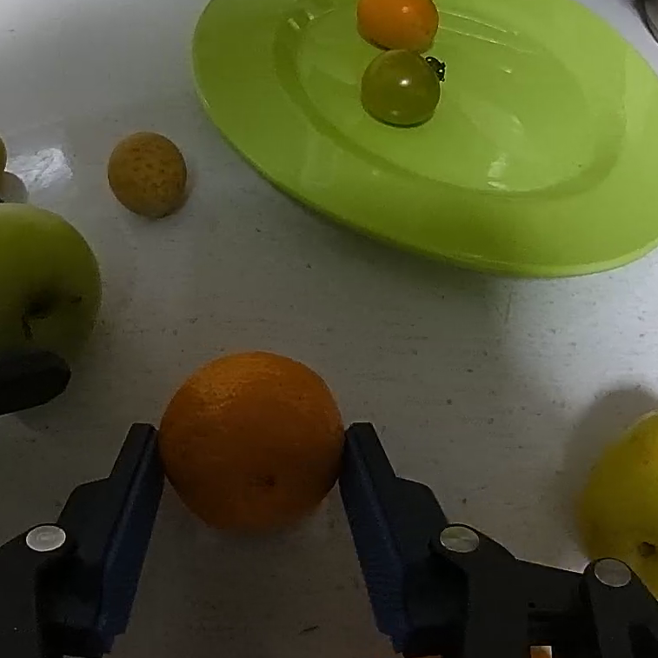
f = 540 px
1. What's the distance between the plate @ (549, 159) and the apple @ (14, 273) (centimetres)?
It comes to 18.8 centimetres.
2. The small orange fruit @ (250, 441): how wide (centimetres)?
I'd say 3.8 centimetres.
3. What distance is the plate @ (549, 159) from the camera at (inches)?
The depth is 7.1 inches.
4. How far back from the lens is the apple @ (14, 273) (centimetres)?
11.6 centimetres, roughly.
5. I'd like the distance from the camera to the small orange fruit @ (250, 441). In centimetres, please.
The camera is 10.1 centimetres from the small orange fruit @ (250, 441).
